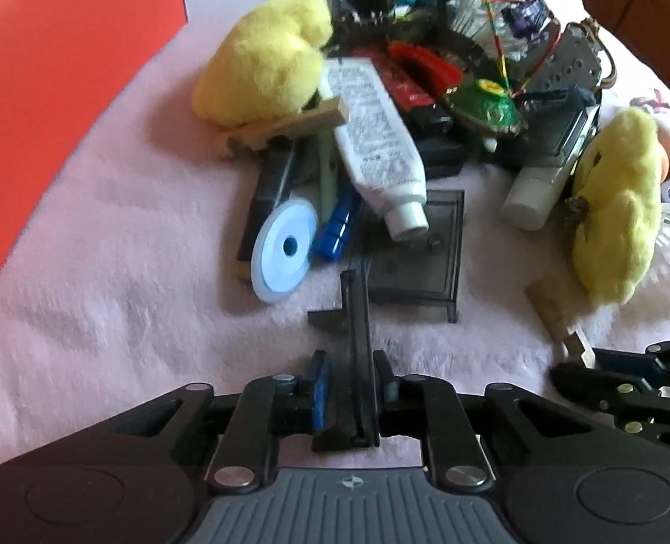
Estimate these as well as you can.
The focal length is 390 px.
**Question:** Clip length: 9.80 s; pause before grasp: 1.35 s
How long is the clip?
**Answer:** The clip is 9.80 s long.

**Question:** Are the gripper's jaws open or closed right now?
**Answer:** Closed around an object

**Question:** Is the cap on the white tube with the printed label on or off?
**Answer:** On

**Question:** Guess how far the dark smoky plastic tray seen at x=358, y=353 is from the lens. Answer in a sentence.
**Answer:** The camera depth at the dark smoky plastic tray seen at x=358, y=353 is 12.9 cm.

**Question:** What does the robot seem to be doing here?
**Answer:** Picking items from a pile

